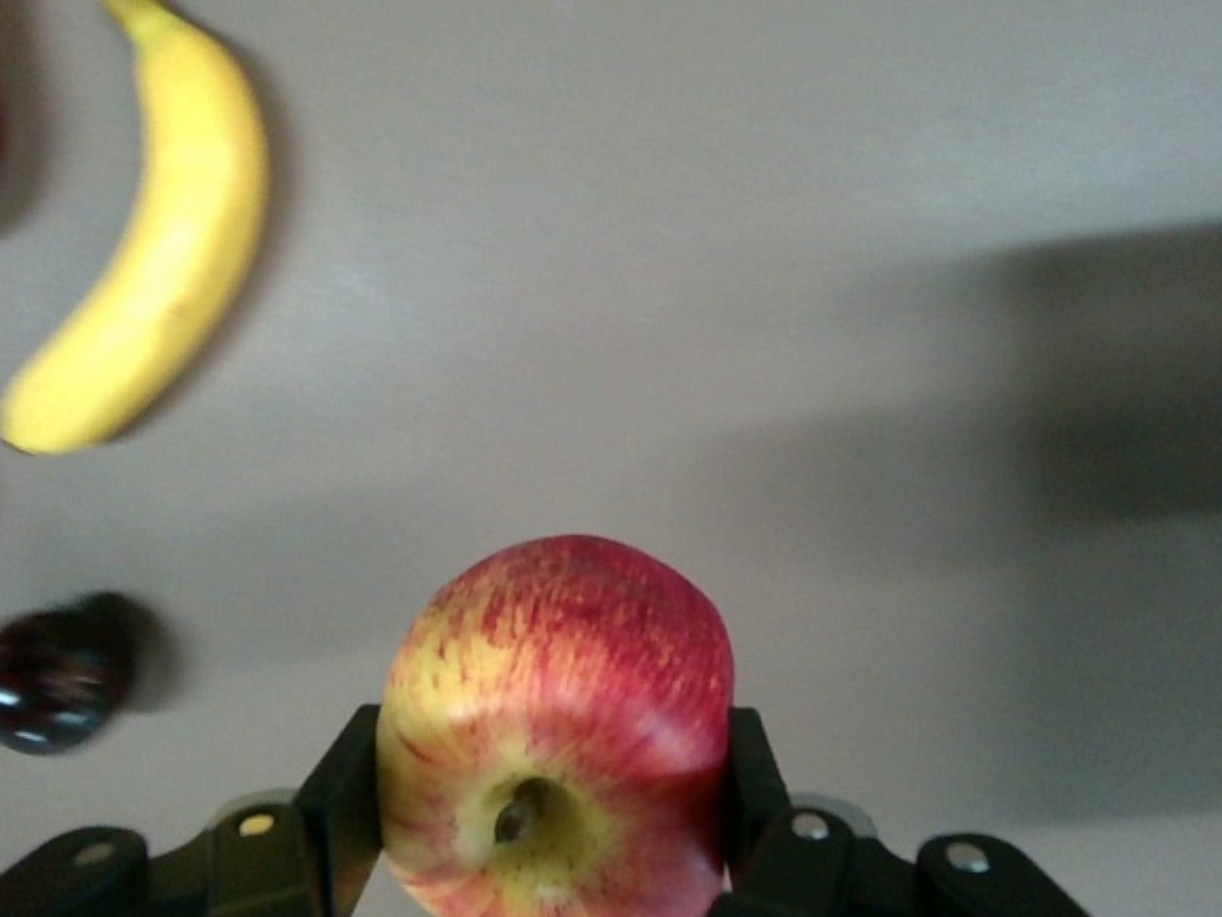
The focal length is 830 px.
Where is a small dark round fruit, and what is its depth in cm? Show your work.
Location: (49, 676)
Edge pixels: (41, 612), (82, 743)
Size in pixels = sqrt((82 - 41)**2 + (743 - 612)**2) = 137 px
True size ~ 5.7 cm
Distance = focal length * true size / size in pixels = 830 * 5.7 / 137 = 34.5 cm
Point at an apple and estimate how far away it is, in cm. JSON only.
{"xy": [556, 739], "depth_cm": 12.8}
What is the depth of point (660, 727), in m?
0.13
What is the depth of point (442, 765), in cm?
13.0
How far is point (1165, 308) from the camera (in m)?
0.33
